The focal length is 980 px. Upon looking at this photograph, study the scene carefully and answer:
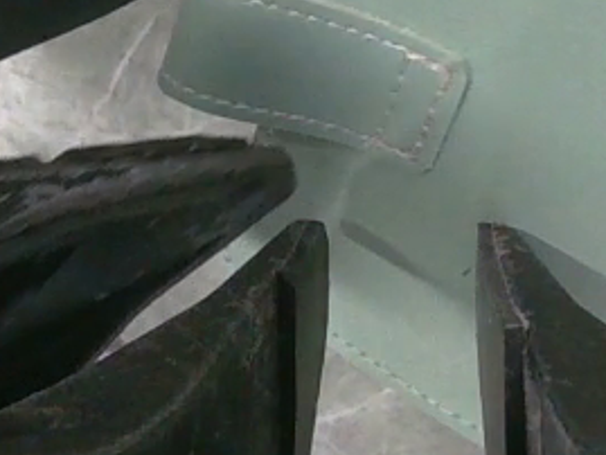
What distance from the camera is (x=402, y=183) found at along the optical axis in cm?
15.1

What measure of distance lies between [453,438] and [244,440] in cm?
10.8

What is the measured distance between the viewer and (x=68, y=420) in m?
0.081

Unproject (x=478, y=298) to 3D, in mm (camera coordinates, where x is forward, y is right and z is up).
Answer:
(142, 26, -10)

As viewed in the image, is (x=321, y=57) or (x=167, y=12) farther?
(x=167, y=12)

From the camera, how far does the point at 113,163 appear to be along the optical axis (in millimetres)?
119

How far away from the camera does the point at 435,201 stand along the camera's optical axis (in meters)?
0.151

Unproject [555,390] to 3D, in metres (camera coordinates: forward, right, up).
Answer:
(0.081, 0.021, -0.014)

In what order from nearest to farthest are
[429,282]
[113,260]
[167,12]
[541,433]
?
[541,433]
[113,260]
[429,282]
[167,12]

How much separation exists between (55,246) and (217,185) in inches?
0.86

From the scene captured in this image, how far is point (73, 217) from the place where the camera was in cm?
11.4

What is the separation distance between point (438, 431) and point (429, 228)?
0.059 metres

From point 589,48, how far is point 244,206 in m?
0.052

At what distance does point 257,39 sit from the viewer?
0.141 metres

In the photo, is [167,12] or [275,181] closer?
[275,181]

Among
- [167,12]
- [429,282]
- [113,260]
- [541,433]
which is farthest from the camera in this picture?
[167,12]

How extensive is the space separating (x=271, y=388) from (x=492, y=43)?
0.058 m

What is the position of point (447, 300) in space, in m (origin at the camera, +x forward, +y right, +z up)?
(0.161, 0.024, -0.012)

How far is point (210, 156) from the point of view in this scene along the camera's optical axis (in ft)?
0.417

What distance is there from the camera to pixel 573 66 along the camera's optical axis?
13.0 cm

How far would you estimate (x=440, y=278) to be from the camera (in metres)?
0.159

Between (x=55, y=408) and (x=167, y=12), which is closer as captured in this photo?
(x=55, y=408)
